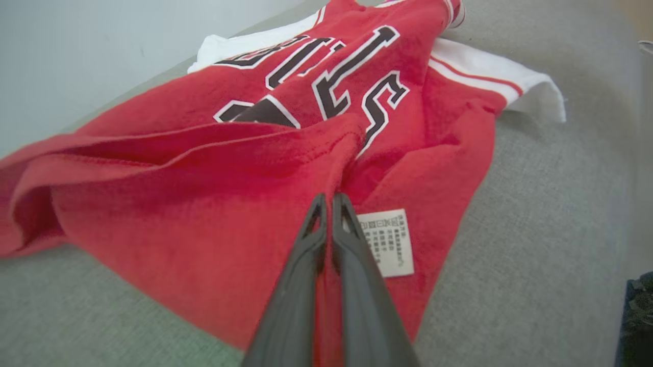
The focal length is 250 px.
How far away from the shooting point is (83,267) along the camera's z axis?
0.123m

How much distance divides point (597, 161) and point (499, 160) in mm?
51

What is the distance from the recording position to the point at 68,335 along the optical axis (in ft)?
0.331

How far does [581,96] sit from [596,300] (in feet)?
0.500

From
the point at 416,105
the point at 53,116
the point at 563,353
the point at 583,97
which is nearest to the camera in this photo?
the point at 563,353

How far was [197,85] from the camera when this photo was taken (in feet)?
0.462

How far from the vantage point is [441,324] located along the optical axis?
0.301 ft

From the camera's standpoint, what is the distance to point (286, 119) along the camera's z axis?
0.130 meters

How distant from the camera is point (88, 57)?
357 mm

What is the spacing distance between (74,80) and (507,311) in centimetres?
55.5

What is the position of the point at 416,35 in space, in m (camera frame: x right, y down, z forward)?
(0.056, -0.084, 0.149)

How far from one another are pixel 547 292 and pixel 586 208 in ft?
0.167

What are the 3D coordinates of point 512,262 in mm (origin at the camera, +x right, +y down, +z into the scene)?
(80, 37, 103)

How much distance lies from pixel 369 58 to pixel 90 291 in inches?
7.35

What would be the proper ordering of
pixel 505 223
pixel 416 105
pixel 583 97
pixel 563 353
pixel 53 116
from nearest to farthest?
pixel 563 353 → pixel 505 223 → pixel 416 105 → pixel 583 97 → pixel 53 116

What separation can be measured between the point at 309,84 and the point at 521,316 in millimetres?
138

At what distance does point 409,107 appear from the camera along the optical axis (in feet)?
0.455

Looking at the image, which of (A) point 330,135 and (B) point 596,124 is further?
(B) point 596,124

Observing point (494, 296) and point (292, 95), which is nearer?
point (494, 296)

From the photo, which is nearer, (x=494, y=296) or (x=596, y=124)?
(x=494, y=296)

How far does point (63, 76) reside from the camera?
1.144 feet

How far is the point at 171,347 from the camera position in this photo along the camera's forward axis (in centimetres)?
9.3

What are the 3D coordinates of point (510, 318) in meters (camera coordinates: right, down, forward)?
(0.070, 0.054, 0.090)
